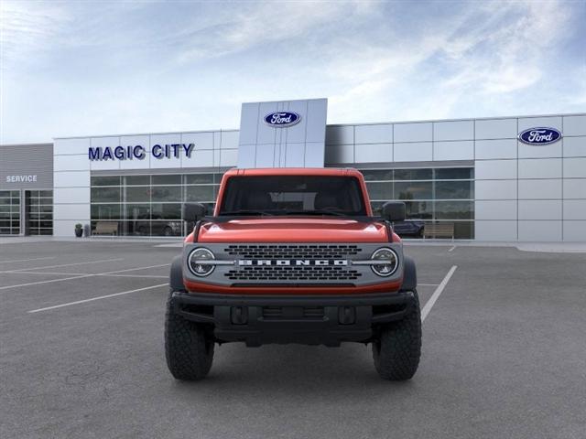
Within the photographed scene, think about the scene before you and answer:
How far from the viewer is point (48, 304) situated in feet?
29.6

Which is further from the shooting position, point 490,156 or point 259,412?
point 490,156

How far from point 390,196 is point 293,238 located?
27.8 metres

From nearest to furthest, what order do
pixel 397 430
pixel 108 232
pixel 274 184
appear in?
1. pixel 397 430
2. pixel 274 184
3. pixel 108 232

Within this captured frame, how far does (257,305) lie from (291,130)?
90.2 feet

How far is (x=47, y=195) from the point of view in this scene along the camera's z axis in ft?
128

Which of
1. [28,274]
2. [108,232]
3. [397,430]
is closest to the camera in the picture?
[397,430]

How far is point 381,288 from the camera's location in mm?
4289

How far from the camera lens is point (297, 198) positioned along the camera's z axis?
5.85 meters

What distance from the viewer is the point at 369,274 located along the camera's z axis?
4.27 meters

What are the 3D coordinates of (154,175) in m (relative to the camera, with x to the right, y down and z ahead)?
(-8.93, -2.86, 35.03)

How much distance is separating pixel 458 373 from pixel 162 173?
31644 mm

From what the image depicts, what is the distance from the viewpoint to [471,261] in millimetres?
17781

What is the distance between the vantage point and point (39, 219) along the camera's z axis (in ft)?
131

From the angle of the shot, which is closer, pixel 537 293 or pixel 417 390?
pixel 417 390

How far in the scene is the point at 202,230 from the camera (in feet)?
15.2

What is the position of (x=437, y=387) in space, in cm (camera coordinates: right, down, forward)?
(124, 144, 467)

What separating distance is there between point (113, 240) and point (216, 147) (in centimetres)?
841

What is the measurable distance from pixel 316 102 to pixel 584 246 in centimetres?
1561

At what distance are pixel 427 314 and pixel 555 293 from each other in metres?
3.76

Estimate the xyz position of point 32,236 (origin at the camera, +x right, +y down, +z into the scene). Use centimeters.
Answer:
(-1893, 123, 3953)

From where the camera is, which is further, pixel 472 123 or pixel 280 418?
pixel 472 123

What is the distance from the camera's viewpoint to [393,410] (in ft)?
13.4
